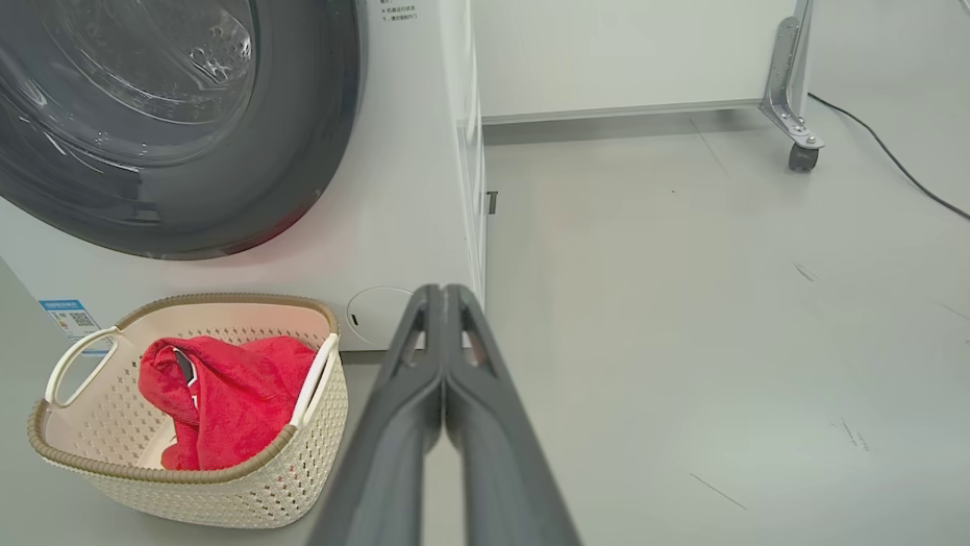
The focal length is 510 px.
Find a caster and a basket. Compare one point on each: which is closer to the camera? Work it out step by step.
Caster: at (800, 153), depth ≈ 86.9 cm
Basket: at (101, 435), depth ≈ 53.5 cm
Comparison: 53.5 < 86.9
Closer to the camera: basket
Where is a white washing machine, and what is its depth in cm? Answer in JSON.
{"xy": [170, 49], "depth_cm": 47.9}
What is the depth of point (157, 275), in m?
0.595
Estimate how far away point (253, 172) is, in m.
0.450
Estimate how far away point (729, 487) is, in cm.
47.9
